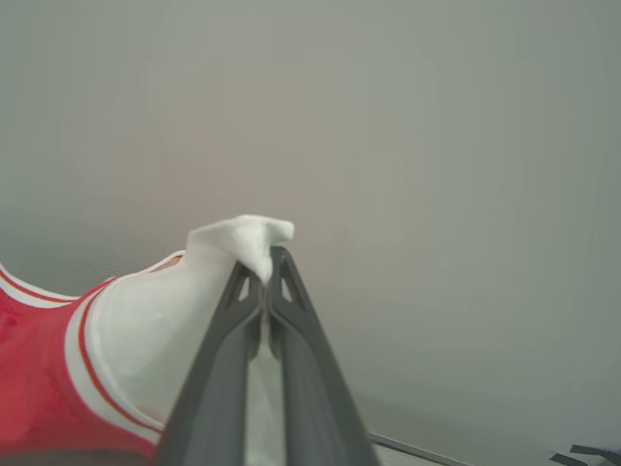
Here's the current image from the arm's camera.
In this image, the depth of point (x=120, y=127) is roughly 365 millimetres.
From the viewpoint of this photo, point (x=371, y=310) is 440 millimetres away.
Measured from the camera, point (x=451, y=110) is 312 millimetres away.
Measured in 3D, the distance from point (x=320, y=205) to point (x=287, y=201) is 35 millimetres.
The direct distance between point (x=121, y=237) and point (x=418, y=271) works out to 379 millimetres.
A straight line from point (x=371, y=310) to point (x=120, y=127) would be 363 millimetres long.
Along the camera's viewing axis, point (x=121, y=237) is 451 millimetres out.
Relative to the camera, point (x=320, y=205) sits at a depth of 378 millimetres.
